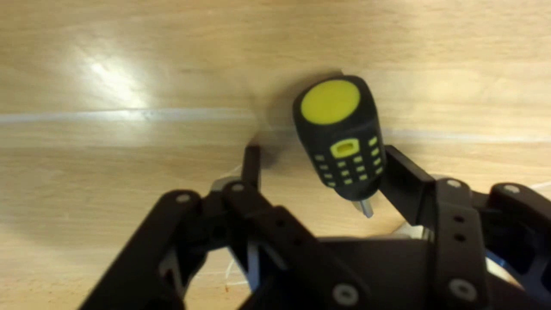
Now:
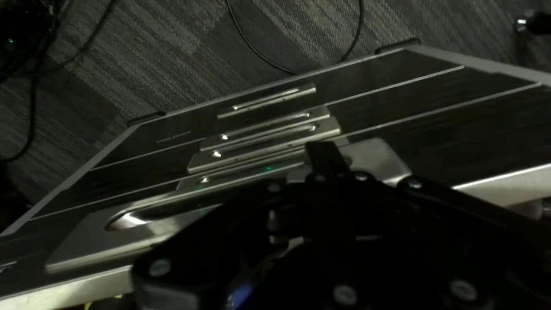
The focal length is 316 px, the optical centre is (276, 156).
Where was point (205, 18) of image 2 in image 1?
out of view
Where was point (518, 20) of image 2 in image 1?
out of view
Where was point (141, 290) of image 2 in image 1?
on the gripper
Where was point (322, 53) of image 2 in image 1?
out of view
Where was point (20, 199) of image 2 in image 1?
out of view
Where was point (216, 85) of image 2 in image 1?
out of view
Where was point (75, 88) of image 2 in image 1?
out of view
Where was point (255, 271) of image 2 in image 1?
on the gripper
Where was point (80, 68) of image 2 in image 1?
out of view
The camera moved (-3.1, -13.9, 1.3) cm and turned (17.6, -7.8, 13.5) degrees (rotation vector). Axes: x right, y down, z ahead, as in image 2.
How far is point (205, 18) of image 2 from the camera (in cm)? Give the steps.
Match in image 1: out of view, so can't triangulate
Depth: about 117.8 cm
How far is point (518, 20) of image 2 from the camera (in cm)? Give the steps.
Match in image 1: out of view, so can't triangulate
Depth: about 117.1 cm
